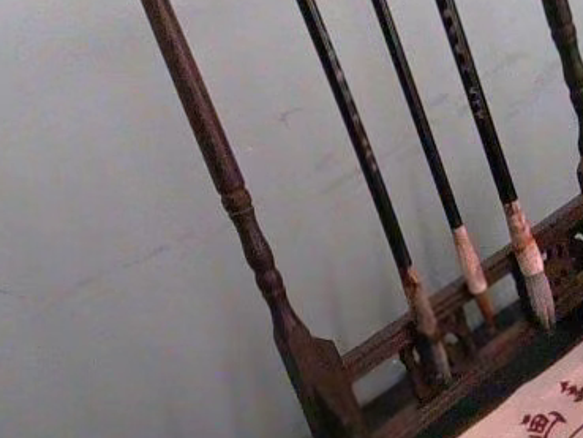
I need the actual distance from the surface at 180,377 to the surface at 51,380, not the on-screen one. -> 8.0 cm
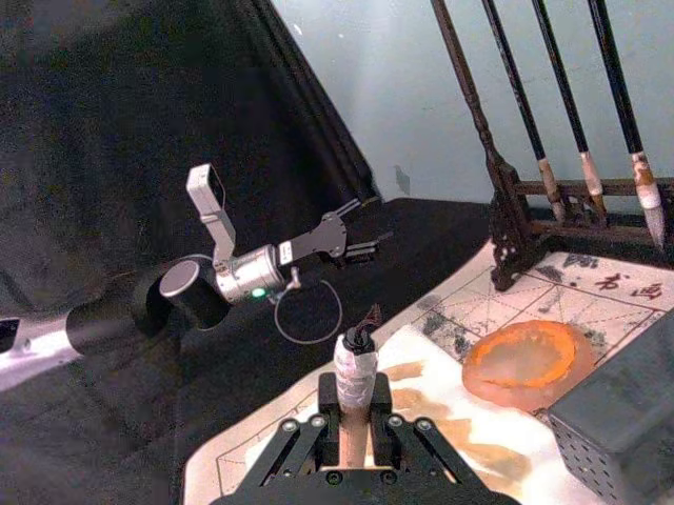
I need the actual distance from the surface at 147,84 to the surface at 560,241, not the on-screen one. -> 87.0 cm
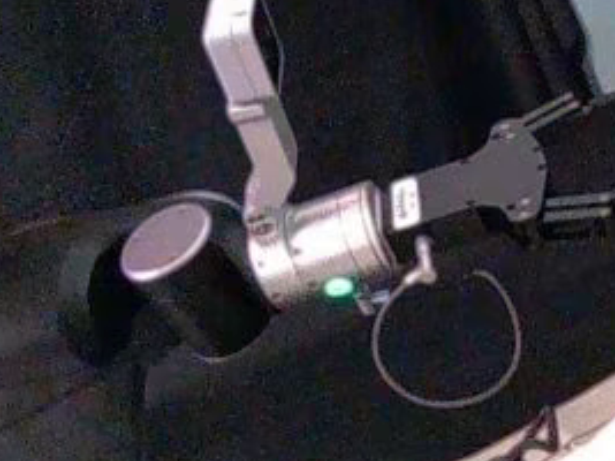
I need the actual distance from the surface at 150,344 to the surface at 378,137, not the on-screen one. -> 34.1 cm
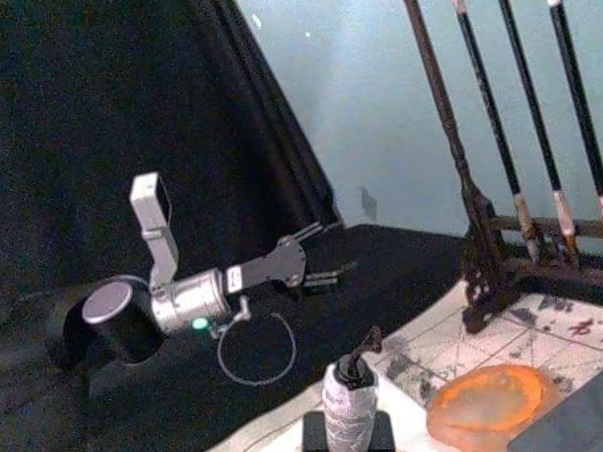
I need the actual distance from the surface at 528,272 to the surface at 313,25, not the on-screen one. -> 58.6 cm
